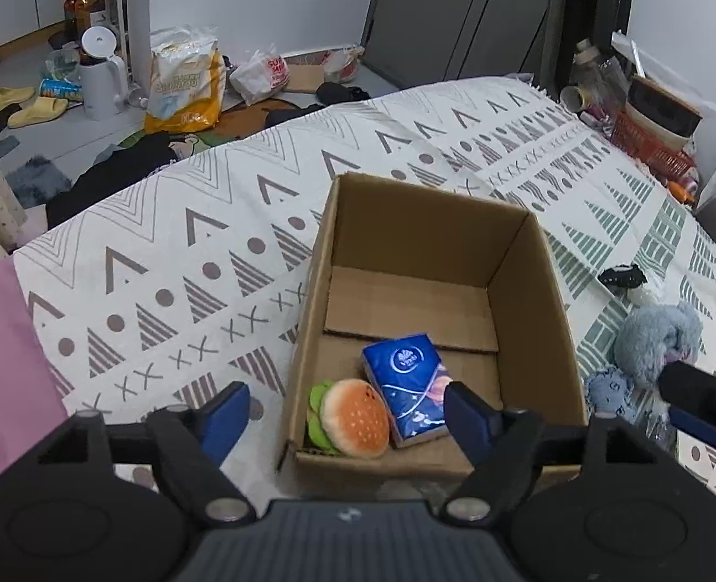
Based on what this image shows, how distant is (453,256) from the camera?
32.7 cm

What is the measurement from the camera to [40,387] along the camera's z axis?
228mm

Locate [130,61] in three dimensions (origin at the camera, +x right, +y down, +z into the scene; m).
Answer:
(-0.770, -0.782, 1.086)

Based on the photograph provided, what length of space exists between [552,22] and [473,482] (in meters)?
0.897

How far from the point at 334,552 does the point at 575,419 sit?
19.2cm

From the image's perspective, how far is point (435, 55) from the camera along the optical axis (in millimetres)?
1305

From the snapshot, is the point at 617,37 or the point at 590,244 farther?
the point at 617,37

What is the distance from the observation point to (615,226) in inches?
18.27

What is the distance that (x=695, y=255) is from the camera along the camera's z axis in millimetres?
462

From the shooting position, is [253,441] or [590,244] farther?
[590,244]

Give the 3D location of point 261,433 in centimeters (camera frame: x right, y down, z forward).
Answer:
(-6.2, 9.2, 25.1)

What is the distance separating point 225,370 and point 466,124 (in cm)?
45.1

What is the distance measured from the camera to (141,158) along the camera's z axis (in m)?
0.815

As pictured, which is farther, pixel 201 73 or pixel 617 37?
pixel 201 73

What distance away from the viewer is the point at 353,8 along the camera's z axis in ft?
4.345

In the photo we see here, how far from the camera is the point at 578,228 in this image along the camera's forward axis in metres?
0.445

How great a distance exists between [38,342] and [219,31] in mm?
1188

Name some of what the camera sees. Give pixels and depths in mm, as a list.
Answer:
- blue tissue pack (409,381): 258 mm
- open cardboard box (530,276): 275 mm
- black clip (622,276): 359 mm
- plush burger (354,416): 218 mm
- grey fluffy plush (657,333): 281 mm
